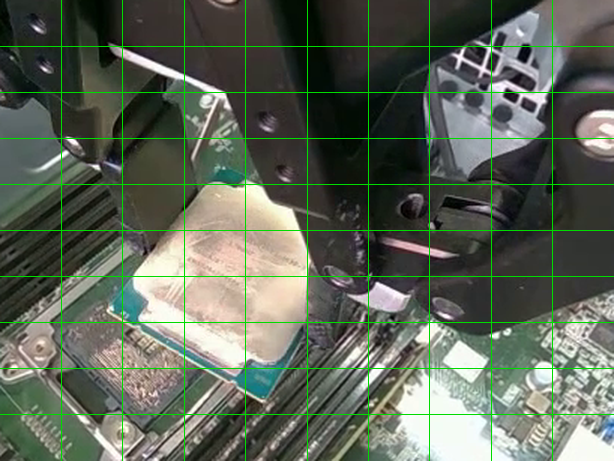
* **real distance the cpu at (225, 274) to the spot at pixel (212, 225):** 1.4 cm.
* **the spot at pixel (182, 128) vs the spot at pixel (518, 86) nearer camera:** The spot at pixel (182, 128).
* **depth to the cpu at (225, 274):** 14.4 cm.
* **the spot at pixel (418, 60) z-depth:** 7.0 cm.
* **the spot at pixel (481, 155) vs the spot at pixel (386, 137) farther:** The spot at pixel (481, 155).
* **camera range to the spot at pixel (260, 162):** 8.7 cm.
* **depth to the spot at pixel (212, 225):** 15.1 cm.
